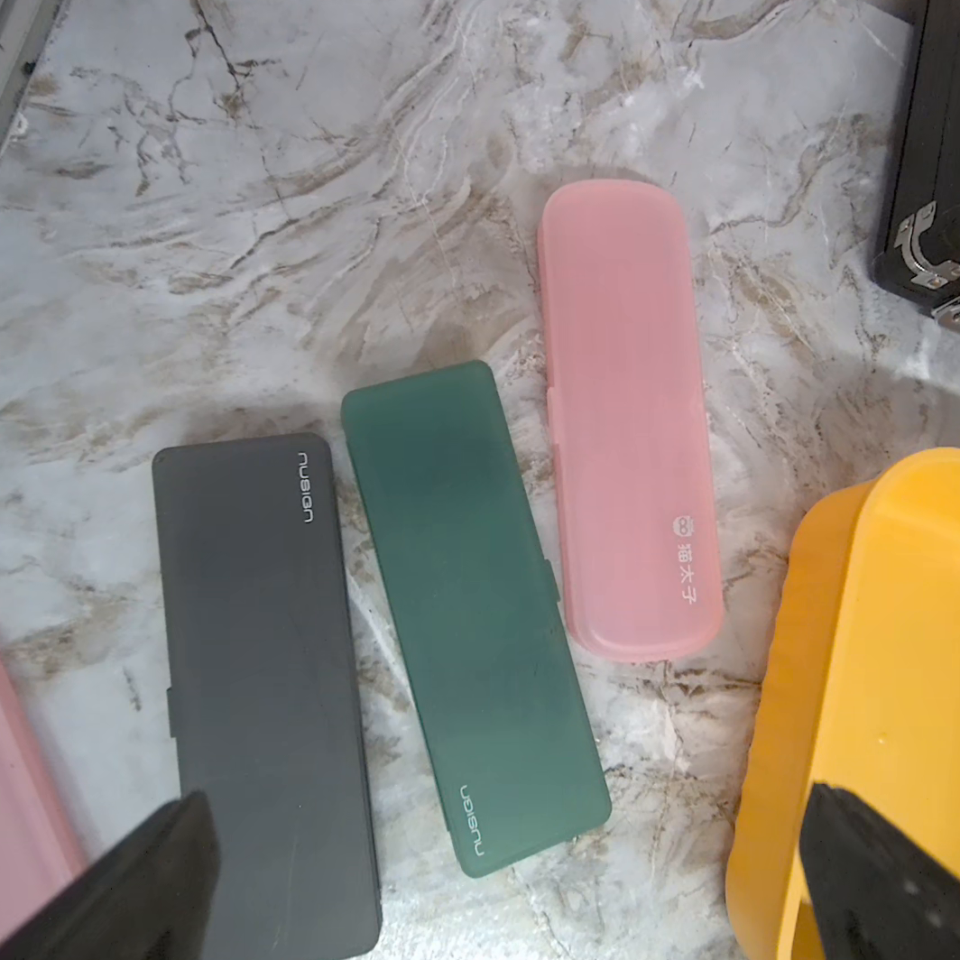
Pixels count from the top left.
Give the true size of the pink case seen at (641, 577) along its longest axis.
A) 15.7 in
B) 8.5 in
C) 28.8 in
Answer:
B)
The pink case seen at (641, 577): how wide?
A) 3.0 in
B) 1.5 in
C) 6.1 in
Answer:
A)
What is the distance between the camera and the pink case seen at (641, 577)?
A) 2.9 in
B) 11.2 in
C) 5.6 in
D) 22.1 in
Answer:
B)
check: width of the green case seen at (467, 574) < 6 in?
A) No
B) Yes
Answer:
B)
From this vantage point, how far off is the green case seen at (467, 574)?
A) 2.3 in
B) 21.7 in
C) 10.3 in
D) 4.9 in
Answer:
C)
